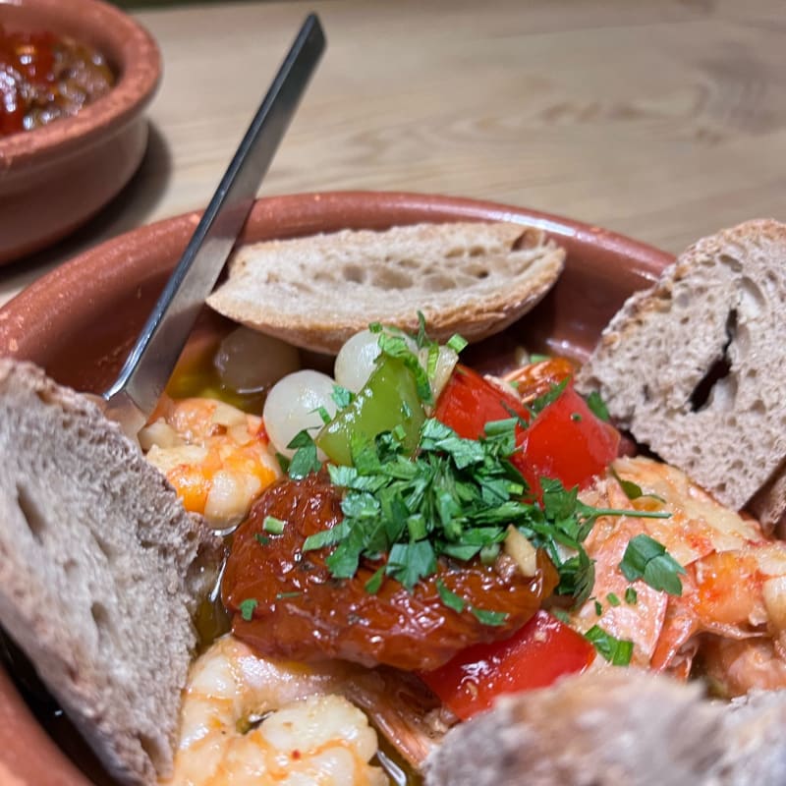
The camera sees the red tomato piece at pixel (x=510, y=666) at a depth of 201 millimetres.
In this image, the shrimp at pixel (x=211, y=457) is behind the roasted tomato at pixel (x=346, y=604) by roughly 31 millimetres.
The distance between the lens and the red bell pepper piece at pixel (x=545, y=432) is 228 millimetres.
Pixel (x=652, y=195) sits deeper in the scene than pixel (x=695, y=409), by 93 millimetres.
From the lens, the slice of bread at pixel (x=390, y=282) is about 267 millimetres away.
